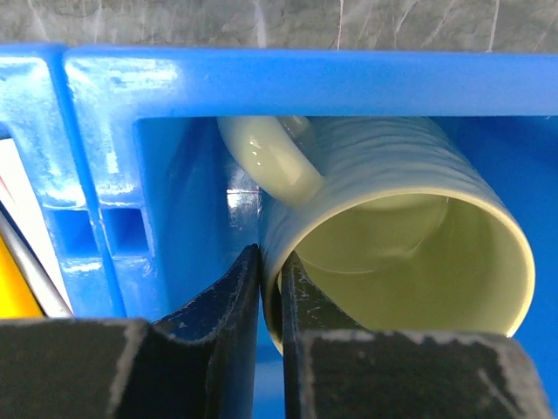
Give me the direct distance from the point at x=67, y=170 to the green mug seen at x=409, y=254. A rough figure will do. 15 cm or so.
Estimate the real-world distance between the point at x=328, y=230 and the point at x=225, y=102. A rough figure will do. They're about 12 cm apart.
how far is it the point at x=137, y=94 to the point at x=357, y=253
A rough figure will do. Roughly 14 cm.
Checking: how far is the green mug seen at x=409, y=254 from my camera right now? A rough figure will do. Looks like 18 cm.
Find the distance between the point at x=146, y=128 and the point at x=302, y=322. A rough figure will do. It comes to 5 cm.
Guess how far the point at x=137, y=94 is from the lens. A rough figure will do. It's roughly 7 cm from the lens.
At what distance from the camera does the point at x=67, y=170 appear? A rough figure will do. I'd say 7 cm.
